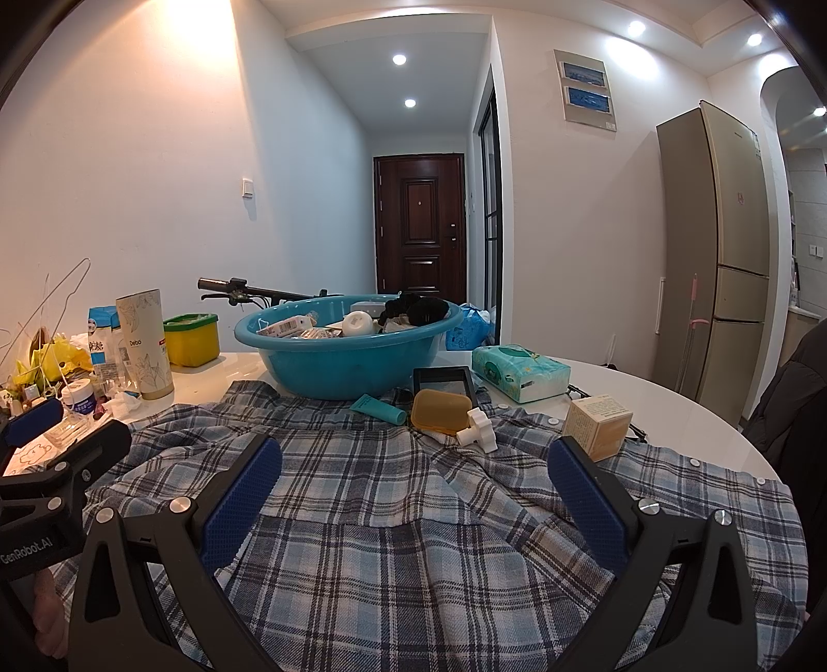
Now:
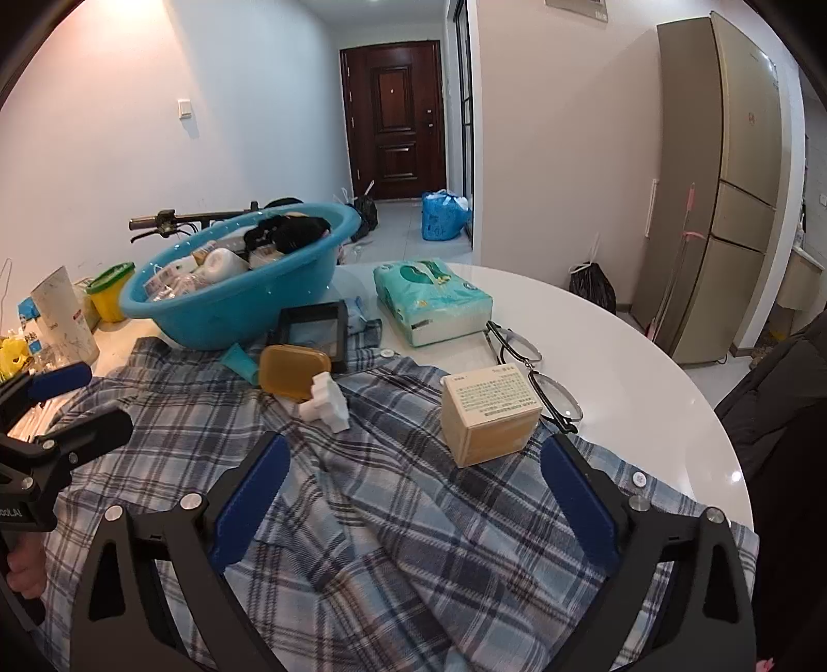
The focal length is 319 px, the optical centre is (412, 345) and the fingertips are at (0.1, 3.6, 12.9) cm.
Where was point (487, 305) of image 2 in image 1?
[567, 373]
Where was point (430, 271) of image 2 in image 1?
[523, 349]
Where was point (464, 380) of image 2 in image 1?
[584, 401]
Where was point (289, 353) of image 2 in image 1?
[441, 395]
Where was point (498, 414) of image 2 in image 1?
[610, 415]
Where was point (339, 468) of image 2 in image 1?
[502, 471]
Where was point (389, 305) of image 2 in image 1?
[493, 375]
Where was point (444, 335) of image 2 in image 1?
[539, 395]
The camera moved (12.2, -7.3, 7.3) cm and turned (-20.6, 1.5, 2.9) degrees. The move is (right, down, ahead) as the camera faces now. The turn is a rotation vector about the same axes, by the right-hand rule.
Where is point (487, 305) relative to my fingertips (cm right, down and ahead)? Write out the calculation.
Match in image 1: (567, 373)
Lens distortion: too large to triangulate
Depth ≈ 30.9 cm
Right of the camera ≈ 7.4 cm
Down from the camera ≈ -4.0 cm
Offset = (right, down, depth) - fingertips = (7.4, -4.0, 30.9) - (0.1, 3.6, 12.9) = (7.3, -7.6, 18.0) cm
If I closed now, would that point be between the fingertips? no
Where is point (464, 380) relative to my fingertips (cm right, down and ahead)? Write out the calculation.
Match in image 1: (584, 401)
Lens distortion: too large to triangulate
Depth ≈ 19.5 cm
Right of the camera = (x - centre x) × depth / focal length = (464 - 412) × 19.5 / 319 = 3.2 cm
Down from the camera = (y - centre y) × depth / focal length = (380 - 345) × 19.5 / 319 = 2.1 cm
Offset = (right, down, depth) - fingertips = (3.2, 2.1, 19.5) - (0.1, 3.6, 12.9) = (3.1, -1.5, 6.6) cm
If I closed now, would that point be between the fingertips? no
